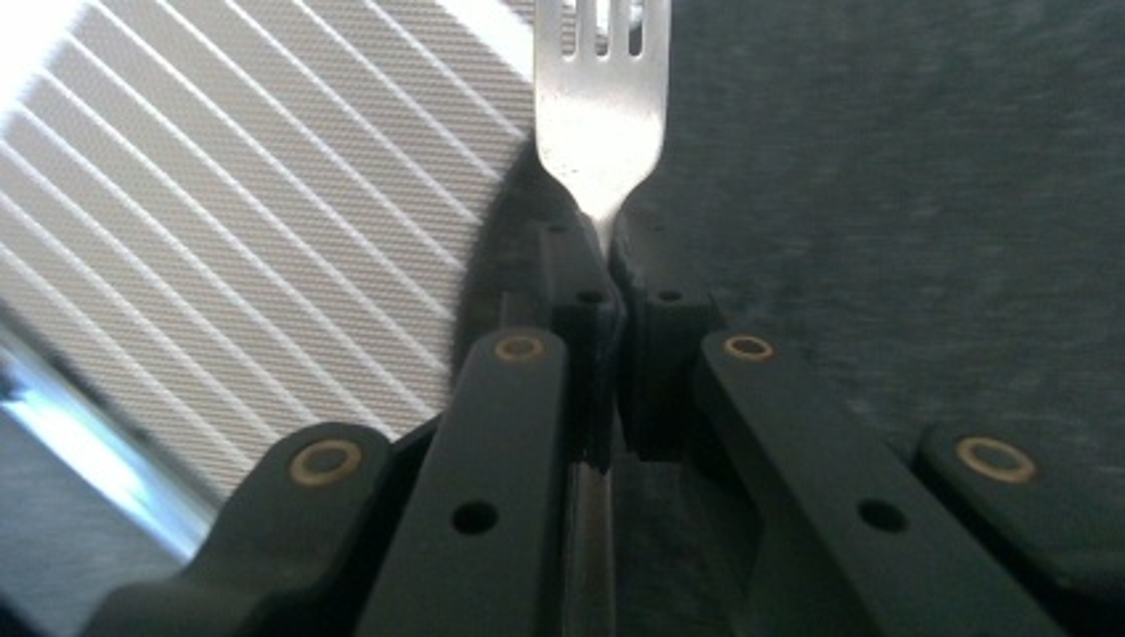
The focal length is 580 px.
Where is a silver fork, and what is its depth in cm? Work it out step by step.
Position in the image: (598, 91)
Edges: (537, 127), (664, 127)
Size in pixels = 664 - 537 = 127 px
Actual size ~ 2.5 cm
Depth = focal length * actual size / size in pixels = 580 * 2.5 / 127 = 11.4 cm
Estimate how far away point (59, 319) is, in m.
0.17
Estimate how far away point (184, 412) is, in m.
0.17
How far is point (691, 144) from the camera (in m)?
0.14
